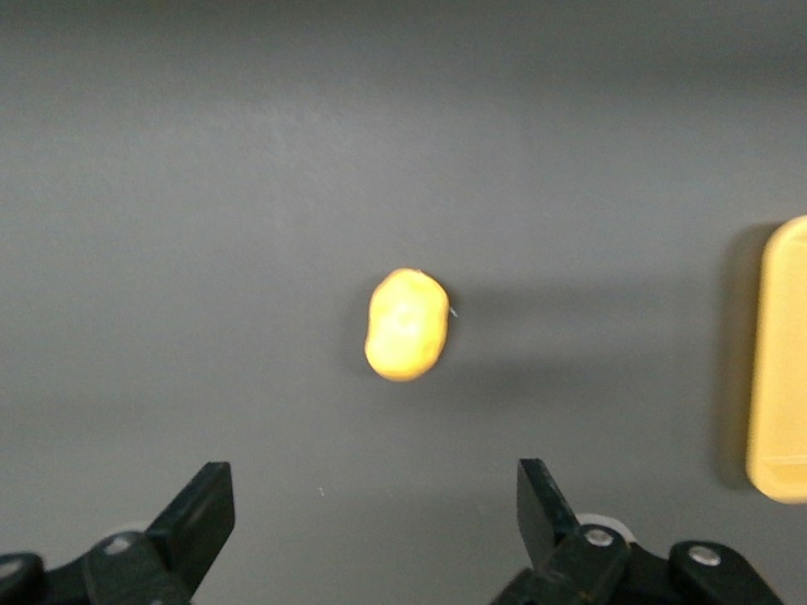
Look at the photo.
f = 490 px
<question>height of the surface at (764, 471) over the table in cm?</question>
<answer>Approximately 2.3 centimetres.</answer>
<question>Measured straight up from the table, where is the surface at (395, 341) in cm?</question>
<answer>Approximately 5.1 centimetres.</answer>
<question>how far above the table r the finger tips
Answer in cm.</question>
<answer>Approximately 28.6 centimetres.</answer>
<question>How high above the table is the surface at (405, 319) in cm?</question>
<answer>Approximately 5.1 centimetres.</answer>
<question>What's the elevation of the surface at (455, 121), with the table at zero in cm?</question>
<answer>Approximately 0.0 centimetres.</answer>
